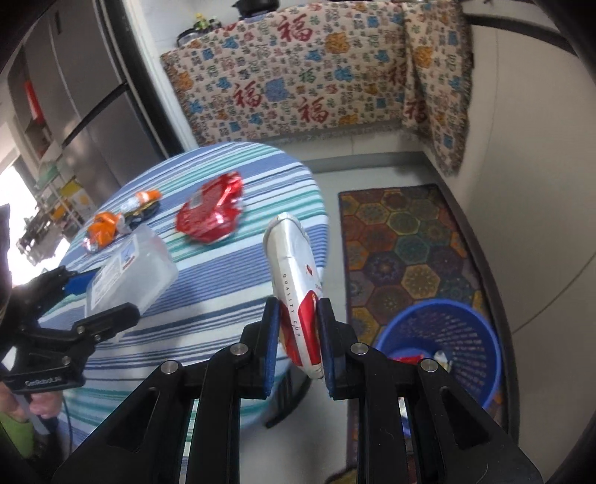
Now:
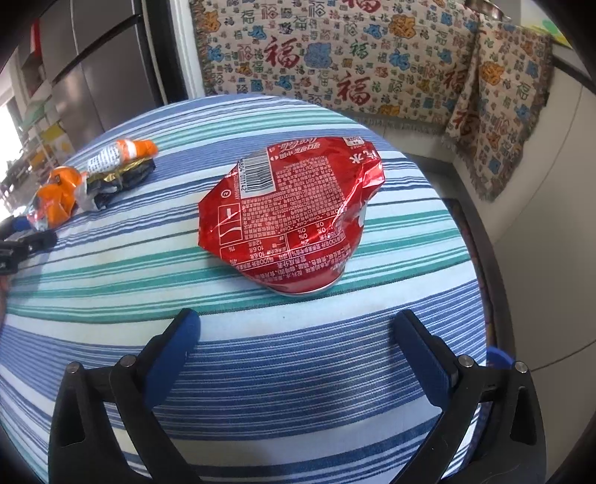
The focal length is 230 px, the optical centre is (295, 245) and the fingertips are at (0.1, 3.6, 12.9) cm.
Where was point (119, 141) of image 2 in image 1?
[137, 194]
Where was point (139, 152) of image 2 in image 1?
[150, 197]
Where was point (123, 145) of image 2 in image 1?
[140, 195]
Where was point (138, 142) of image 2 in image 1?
[148, 192]
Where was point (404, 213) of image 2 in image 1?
[281, 199]
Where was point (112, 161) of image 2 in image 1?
[136, 204]
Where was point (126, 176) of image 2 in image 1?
[145, 212]
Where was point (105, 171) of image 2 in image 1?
[132, 210]
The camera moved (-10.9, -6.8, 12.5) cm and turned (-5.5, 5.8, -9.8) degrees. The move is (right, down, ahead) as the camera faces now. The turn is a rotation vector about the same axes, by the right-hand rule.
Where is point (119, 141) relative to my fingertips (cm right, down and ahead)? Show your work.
In image 1: (137, 194)
Lens distortion: too large to triangulate
Depth ≈ 16.9 cm
Right of the camera ≈ -18.5 cm
Down from the camera ≈ -10.9 cm
From the fingertips = (right, down, depth) − fingertips = (-18.5, -10.9, 16.9) − (0.1, 3.6, 12.9) = (-18.6, -14.5, 4.0) cm
Between the fingers? no
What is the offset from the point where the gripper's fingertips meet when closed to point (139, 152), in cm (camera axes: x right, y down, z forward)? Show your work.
In image 1: (150, 197)
Lens distortion: too large to triangulate
Depth ≈ 18.6 cm
Right of the camera ≈ -16.4 cm
Down from the camera ≈ -9.9 cm
From the fingertips = (right, down, depth) − fingertips = (-16.4, -9.9, 18.6) − (0.1, 3.6, 12.9) = (-16.5, -13.5, 5.7) cm
Between the fingers? no
